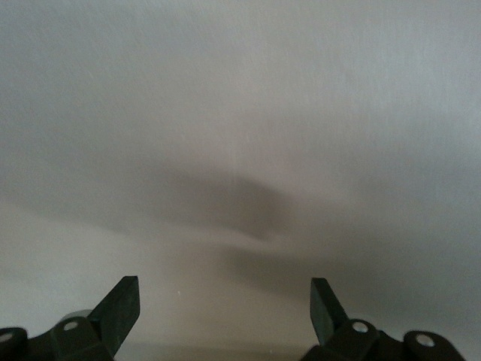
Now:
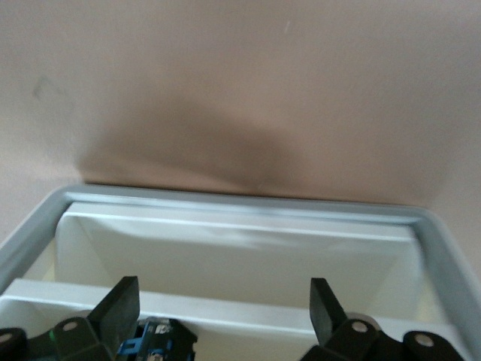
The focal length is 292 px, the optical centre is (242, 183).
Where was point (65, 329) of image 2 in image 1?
on the gripper
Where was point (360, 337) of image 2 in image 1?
on the gripper
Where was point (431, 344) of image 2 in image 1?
on the gripper
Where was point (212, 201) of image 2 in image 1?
out of view
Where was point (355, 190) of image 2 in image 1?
out of view
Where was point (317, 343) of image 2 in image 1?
on the gripper
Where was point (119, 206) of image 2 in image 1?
out of view
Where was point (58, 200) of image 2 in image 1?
out of view
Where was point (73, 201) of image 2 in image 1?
out of view
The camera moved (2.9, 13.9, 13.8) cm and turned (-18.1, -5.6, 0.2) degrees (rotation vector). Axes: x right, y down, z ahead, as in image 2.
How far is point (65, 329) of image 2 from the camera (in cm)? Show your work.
Same point in image 1: it moves with the camera, so can't triangulate
Estimated depth ≈ 10.2 cm
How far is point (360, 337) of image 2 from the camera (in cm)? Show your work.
Same point in image 1: it moves with the camera, so can't triangulate
Estimated depth ≈ 9.9 cm
